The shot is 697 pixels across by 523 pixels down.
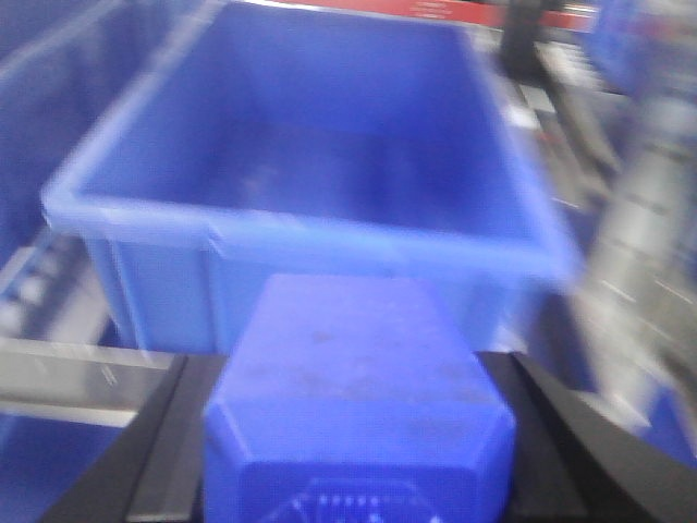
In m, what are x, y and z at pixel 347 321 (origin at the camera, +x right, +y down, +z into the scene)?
(0.000, 0.014, 0.097)

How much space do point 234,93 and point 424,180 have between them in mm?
304

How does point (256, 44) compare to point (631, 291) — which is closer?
point (631, 291)

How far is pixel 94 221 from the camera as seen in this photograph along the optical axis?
0.365 metres

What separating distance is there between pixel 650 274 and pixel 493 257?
245 mm

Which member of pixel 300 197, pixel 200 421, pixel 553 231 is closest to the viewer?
pixel 200 421

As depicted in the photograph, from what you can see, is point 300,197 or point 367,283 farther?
point 300,197

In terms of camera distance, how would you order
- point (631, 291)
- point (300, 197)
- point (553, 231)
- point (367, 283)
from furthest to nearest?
point (300, 197) > point (631, 291) > point (553, 231) > point (367, 283)

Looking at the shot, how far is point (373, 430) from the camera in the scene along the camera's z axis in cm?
6.9

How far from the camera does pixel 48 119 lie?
58.6 centimetres

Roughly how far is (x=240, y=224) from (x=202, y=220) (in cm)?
2.6

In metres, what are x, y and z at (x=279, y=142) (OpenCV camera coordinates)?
(-0.098, -0.145, 0.771)

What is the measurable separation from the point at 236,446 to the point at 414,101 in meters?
0.754

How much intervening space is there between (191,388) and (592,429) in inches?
2.59

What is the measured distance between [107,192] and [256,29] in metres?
0.404

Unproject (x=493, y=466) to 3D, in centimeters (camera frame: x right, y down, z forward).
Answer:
(1.9, 2.8, 6.9)

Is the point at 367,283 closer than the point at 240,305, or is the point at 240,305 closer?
the point at 367,283

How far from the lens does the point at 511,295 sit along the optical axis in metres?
0.377

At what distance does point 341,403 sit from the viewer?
0.073 metres

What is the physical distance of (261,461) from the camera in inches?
2.49

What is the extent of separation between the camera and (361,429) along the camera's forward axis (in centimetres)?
6.9

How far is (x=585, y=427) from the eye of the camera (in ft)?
0.266

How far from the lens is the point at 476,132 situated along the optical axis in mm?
588
